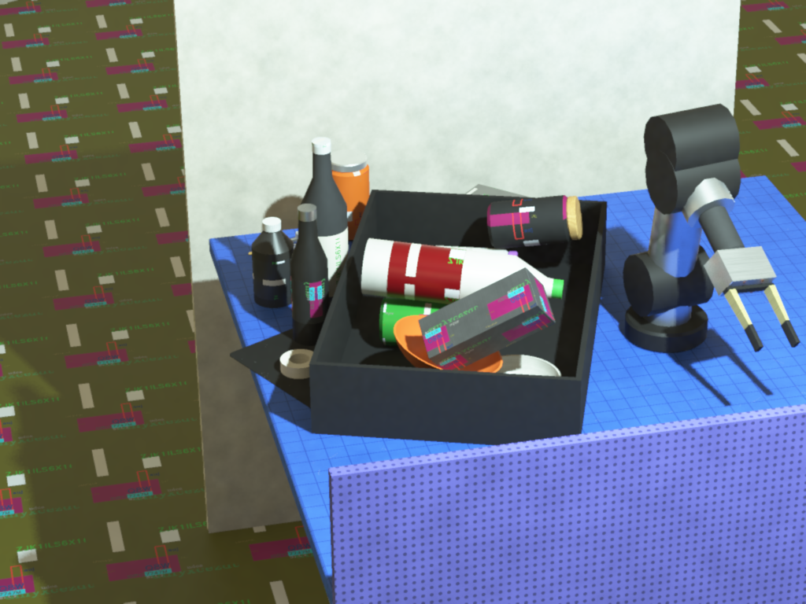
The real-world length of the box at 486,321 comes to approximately 0.2 m.
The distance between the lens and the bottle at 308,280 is 3.6 m.
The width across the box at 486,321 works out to 0.1 m.
